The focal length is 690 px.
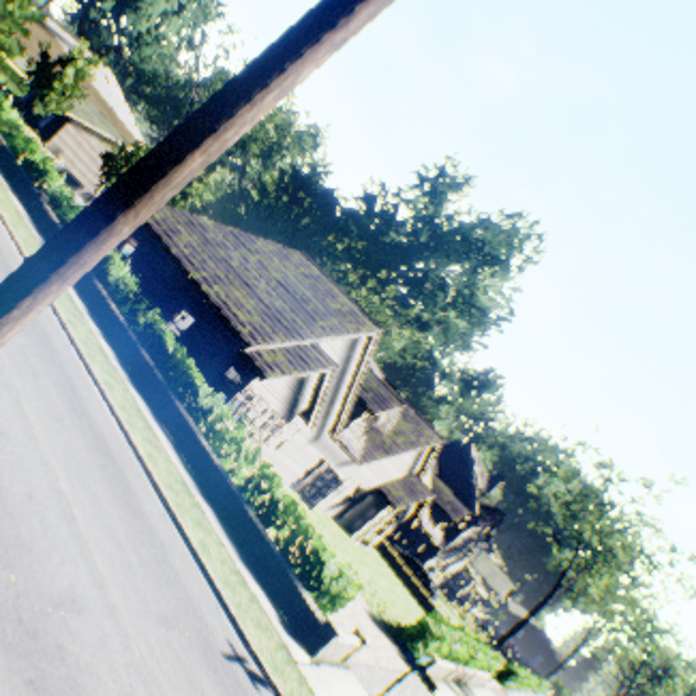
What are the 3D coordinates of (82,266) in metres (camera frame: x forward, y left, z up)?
(2.76, 1.14, 0.35)

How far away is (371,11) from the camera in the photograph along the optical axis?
9.45ft

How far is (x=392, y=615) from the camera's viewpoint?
33.7 m

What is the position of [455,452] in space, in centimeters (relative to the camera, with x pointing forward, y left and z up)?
(6394, -874, -912)

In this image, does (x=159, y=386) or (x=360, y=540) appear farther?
(x=360, y=540)

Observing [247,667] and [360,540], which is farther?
[360,540]

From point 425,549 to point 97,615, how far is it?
179 feet

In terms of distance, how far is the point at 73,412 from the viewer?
1393cm

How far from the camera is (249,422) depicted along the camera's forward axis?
91.6 feet

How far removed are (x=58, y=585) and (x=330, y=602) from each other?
1000 centimetres

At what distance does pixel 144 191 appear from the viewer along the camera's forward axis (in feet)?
8.97

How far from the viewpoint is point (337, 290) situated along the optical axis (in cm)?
2977

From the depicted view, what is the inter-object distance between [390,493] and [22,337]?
3002cm

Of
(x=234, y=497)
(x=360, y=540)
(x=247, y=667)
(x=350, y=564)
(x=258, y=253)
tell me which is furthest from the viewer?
(x=360, y=540)

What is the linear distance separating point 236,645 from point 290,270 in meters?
18.7

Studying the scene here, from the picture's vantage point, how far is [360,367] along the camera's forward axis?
29.8 meters

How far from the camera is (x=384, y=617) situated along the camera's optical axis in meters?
31.0

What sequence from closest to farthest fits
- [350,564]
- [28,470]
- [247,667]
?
[28,470] → [247,667] → [350,564]

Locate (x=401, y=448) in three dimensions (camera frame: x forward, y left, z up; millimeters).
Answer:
(39341, -2572, -5473)

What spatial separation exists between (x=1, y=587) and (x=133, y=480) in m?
6.88

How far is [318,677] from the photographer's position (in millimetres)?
15748

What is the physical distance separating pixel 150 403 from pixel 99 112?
49.0m
